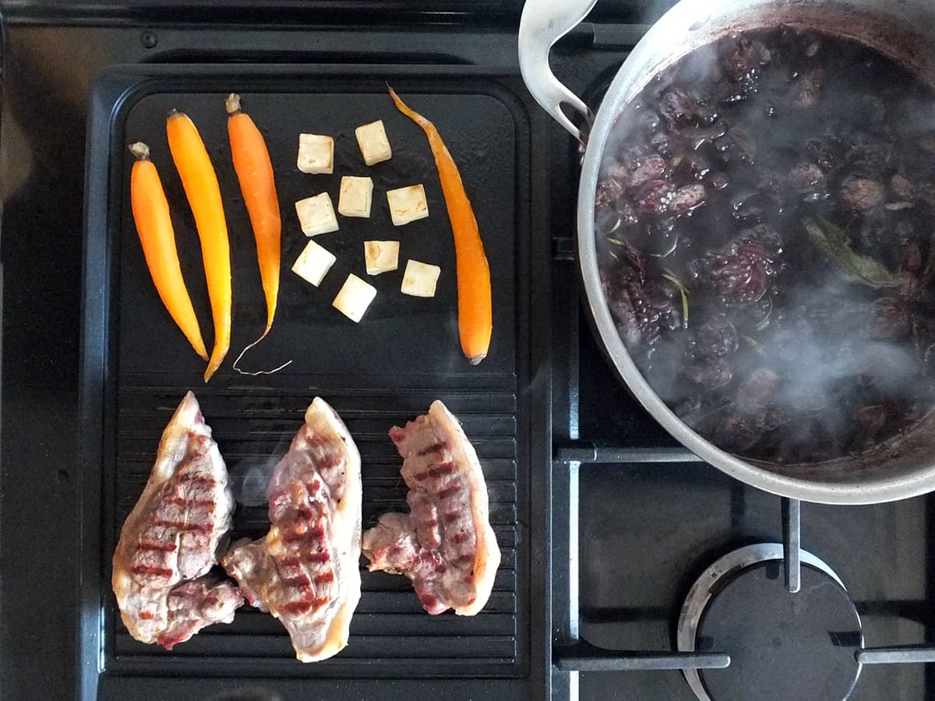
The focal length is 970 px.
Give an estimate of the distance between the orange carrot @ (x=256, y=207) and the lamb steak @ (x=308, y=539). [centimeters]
roughly 19.2 centimeters

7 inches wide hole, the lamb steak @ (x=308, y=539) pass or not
yep

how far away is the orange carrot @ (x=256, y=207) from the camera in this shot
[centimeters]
It's about 56.1 centimeters away.

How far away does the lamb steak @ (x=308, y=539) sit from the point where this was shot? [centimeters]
About 53.0 centimeters.

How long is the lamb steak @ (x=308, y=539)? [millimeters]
close to 143 millimeters

